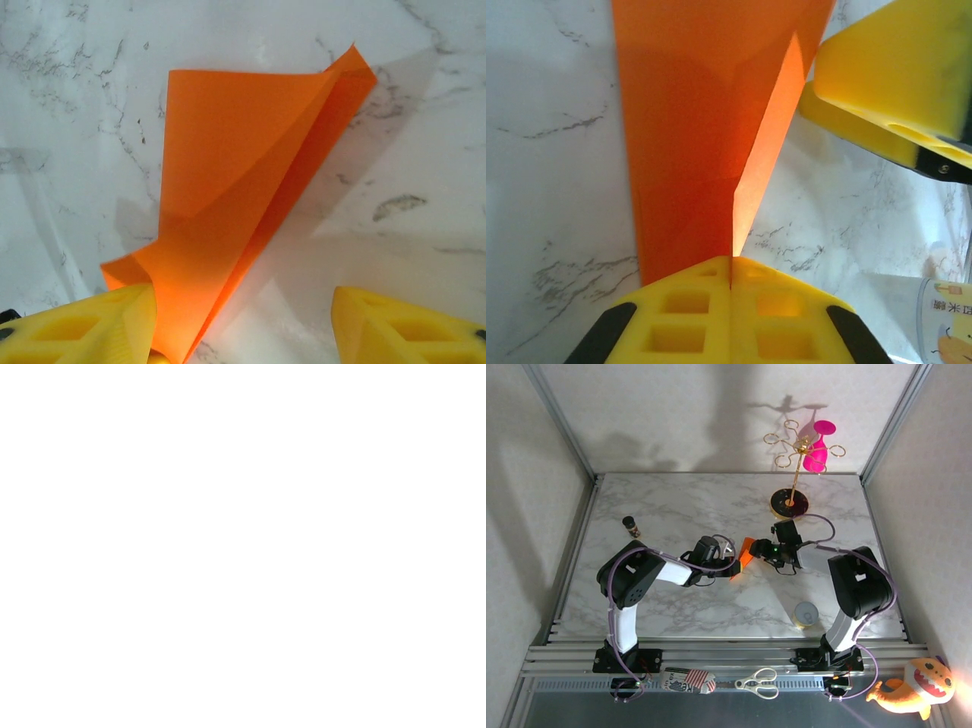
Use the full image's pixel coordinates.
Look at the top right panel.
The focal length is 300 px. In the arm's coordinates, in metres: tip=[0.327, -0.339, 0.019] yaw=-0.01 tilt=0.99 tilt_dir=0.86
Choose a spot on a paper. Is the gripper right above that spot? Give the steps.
Paper: at (691, 137)
Spot straight below the gripper: (715, 271)
Offset right in the picture ≈ -0.013 m
Offset up in the picture ≈ 0.044 m
Picture right, in the arm's axes = (cos(yaw), sin(yaw)) = (cos(-0.01), sin(-0.01)) = (1.000, -0.010)
Picture up, in the arm's axes = (-sin(yaw), cos(yaw)) = (0.010, 1.000)
Move = offset right * picture right + offset up * picture up = -0.013 * (1.000, -0.010) + 0.044 * (0.010, 1.000) = (-0.013, 0.044) m
New position = tip + move = (0.327, -0.339) + (-0.013, 0.044) = (0.314, -0.295) m
Length of the move = sqrt((-0.013)^2 + 0.044^2) = 0.046 m
Lined up (within 0.02 m)? 0.046 >= 0.02, so no
